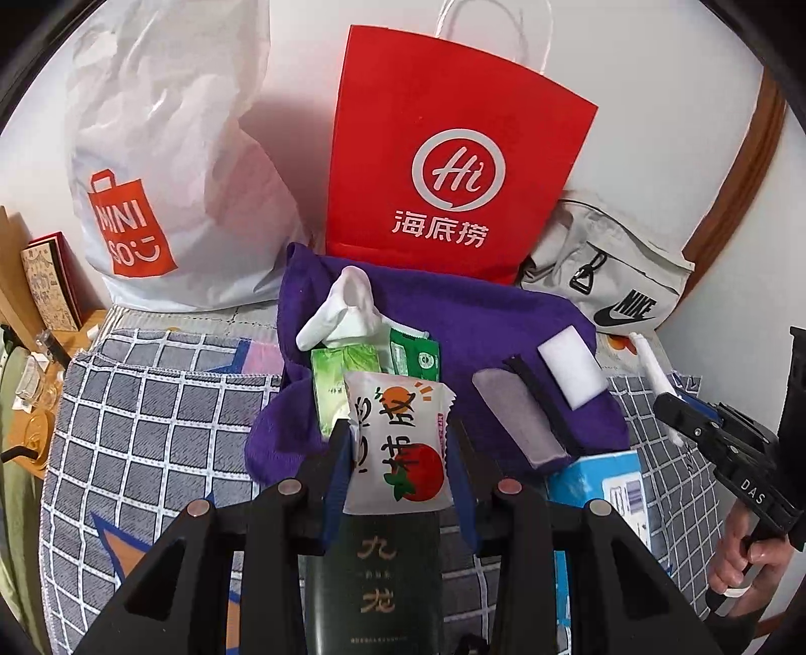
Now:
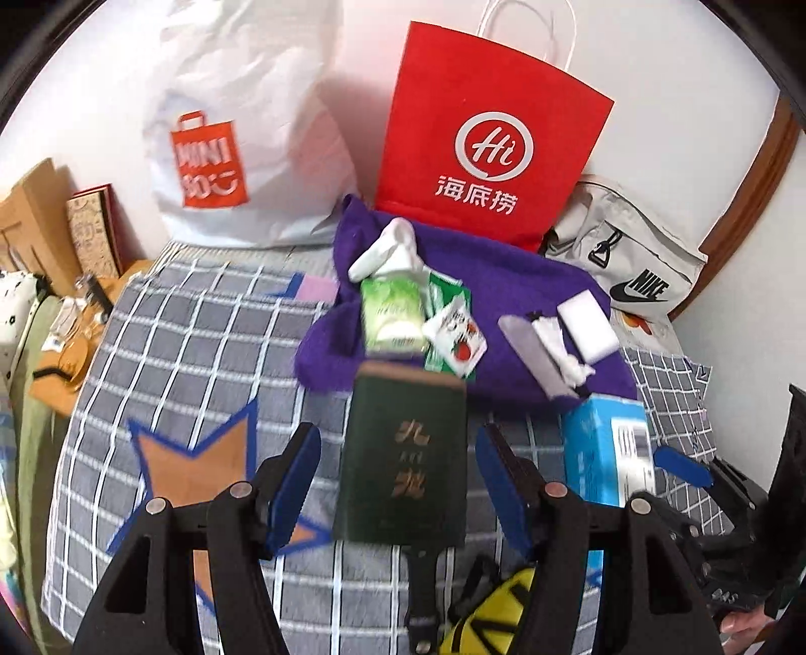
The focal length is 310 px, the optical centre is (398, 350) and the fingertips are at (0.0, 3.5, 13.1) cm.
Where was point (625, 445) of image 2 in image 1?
[617, 505]
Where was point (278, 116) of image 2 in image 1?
[191, 164]
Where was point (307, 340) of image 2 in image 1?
[255, 429]
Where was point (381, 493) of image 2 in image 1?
[350, 611]
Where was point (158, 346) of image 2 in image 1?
[109, 433]
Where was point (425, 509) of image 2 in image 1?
[396, 621]
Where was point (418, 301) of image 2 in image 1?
[377, 368]
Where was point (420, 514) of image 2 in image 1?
[392, 626]
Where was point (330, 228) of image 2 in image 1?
[275, 283]
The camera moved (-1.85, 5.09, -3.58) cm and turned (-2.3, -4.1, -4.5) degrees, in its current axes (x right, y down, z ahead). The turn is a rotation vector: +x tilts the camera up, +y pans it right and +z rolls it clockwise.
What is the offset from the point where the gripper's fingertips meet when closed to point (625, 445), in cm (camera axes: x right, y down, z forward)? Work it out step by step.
Match in image 1: (617, 505)
Lens distortion: too large to triangulate
Depth by eye ~ 21.4 cm
Right of the camera ~ 20.5 cm
Down from the camera ~ 8.5 cm
From the fingertips = (right, down, depth) - fingertips = (20.5, 8.5, 21.4) - (0.0, 3.5, 13.1) = (20.5, 5.0, 8.3) cm
If I closed now, would that point be between the fingertips? no
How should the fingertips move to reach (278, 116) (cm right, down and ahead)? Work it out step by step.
Match in image 1: (191, 164)
Lens distortion: too large to triangulate
Depth by eye ~ 17.7 cm
Right of the camera ~ -9.4 cm
Down from the camera ~ -18.3 cm
From the fingertips = (right, down, depth) - fingertips = (-9.4, -18.3, 17.7) - (0.0, 3.5, 13.1) = (-9.4, -21.8, 4.6) cm
If I closed now, would that point be between the fingertips? no
